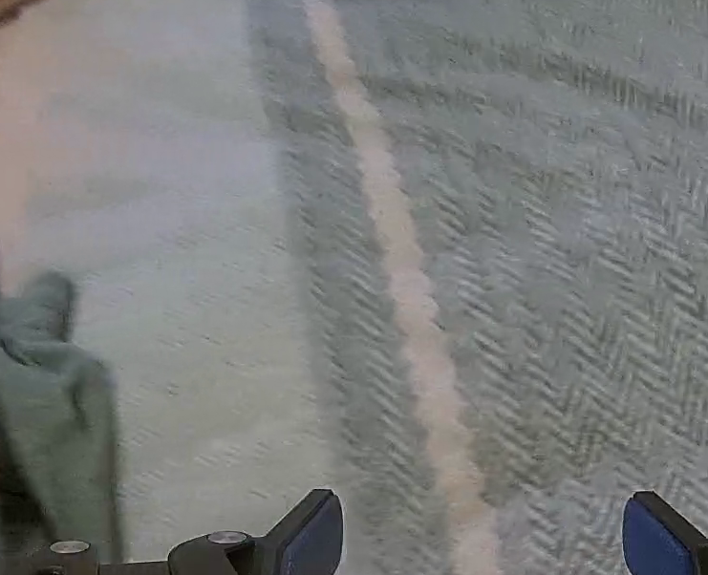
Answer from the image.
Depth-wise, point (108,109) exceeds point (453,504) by 199 mm.
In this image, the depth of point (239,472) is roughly 335 mm.
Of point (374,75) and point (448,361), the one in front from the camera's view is point (448,361).
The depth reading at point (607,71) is 386 mm.
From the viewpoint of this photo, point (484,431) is 310 mm away.
